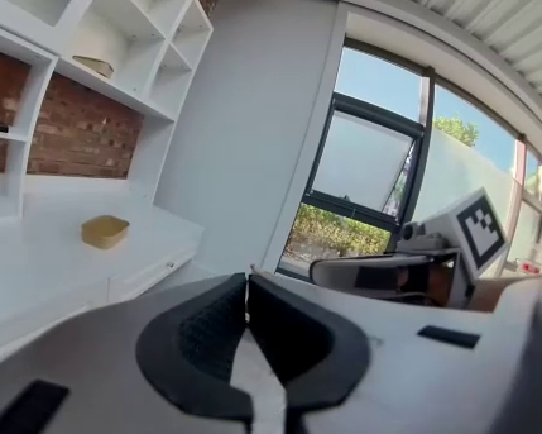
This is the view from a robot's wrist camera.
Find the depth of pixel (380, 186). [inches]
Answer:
Estimated at 63.7 in.
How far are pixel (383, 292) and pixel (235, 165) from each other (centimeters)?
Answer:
It comes to 121.9 cm.
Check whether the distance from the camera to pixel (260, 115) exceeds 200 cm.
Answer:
no
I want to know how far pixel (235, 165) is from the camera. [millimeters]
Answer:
Somewhere near 1253 mm.
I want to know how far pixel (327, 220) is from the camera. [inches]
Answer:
About 66.1 in.
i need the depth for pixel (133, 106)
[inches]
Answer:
Somewhere near 29.3 in.
